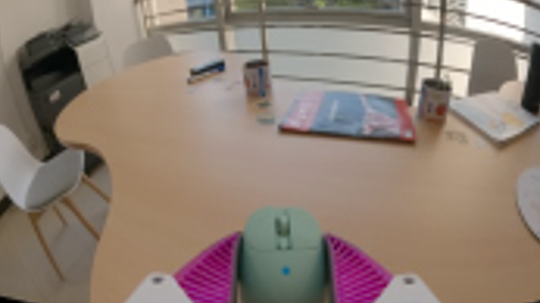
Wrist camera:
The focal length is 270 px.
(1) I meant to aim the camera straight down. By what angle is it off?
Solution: 55°
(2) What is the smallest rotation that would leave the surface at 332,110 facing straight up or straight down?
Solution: 1°
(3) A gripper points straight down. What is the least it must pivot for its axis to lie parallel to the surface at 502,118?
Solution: 90°
